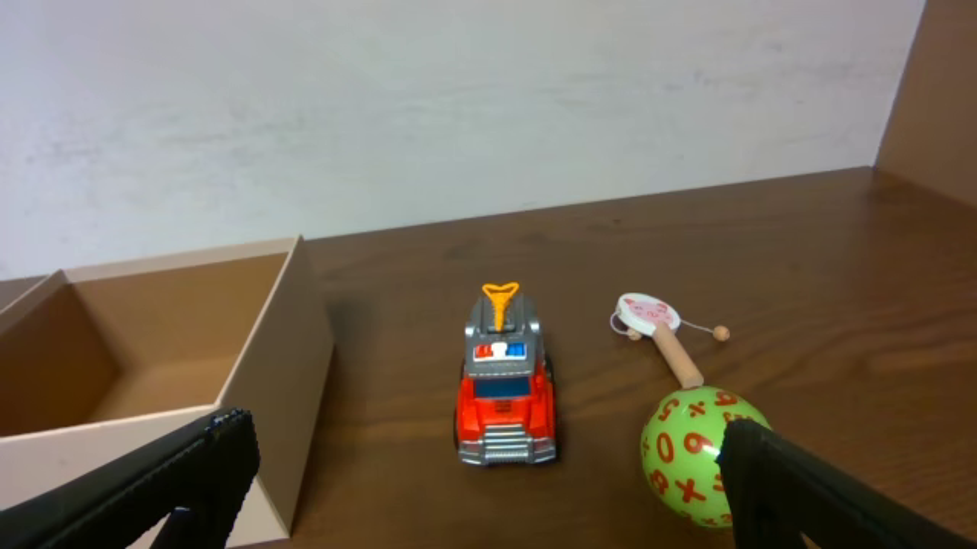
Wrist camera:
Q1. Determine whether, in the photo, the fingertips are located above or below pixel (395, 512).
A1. The fingertips appear above pixel (395, 512) in the photo.

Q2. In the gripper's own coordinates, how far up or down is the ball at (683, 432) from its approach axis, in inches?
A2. The gripper should go 3.8 inches down.

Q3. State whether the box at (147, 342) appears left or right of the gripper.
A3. Confirmed: left.

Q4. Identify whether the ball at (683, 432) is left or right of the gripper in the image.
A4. Right!

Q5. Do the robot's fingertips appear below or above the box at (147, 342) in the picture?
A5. In the picture, the robot's fingertips are below the box at (147, 342).

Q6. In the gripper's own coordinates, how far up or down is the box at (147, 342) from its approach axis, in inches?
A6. Move 6.0 inches down.

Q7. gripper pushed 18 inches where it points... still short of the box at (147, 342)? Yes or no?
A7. No

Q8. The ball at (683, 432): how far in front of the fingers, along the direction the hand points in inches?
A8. 4.4 inches along the approach axis.

